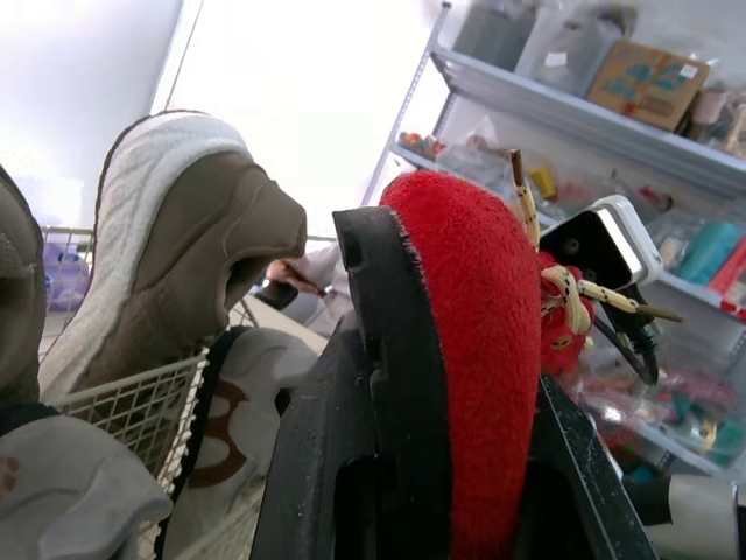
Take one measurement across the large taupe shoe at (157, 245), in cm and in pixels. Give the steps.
Physical size ≈ 16.8 cm
Edges: (51, 347), (251, 156)
Size in pixels = √((251 - 51)² + (347 - 156)²) = 277 px
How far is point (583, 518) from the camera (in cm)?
5.4
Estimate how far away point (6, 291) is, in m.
0.157
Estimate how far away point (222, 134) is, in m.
0.258
